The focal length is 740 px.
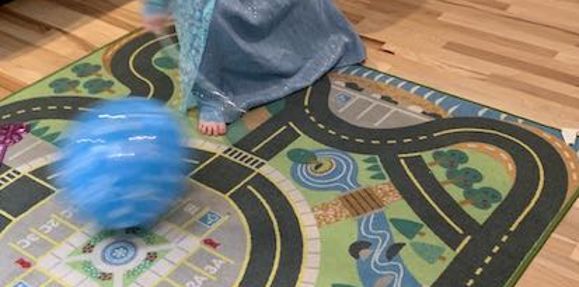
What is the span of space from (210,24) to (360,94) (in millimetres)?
500

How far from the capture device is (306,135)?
2049 millimetres

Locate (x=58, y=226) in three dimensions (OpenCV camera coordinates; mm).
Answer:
(-544, 194, 1761)

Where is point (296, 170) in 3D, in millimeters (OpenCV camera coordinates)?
(18, 69, 1922)

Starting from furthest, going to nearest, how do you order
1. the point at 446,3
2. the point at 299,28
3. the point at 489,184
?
the point at 446,3 > the point at 299,28 > the point at 489,184

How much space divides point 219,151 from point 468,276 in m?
0.74

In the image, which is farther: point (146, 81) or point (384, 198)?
point (146, 81)

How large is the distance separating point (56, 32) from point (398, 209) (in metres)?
1.42

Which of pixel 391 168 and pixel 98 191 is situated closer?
pixel 98 191

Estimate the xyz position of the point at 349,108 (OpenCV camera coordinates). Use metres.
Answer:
(0.18, -0.10, 2.15)

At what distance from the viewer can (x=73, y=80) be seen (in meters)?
2.29

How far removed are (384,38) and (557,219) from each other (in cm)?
99

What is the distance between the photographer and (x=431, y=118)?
211cm

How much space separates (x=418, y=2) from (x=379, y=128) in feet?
2.89

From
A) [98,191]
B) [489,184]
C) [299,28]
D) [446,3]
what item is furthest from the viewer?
[446,3]

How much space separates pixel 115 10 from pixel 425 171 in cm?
139

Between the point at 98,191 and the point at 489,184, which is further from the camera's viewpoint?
the point at 489,184

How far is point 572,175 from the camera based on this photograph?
6.19 ft

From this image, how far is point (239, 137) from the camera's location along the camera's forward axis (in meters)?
2.05

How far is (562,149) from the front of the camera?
1.98m

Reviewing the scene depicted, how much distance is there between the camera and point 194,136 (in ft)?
6.74

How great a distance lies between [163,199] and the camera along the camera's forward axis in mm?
1669

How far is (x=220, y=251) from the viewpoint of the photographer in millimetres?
1690
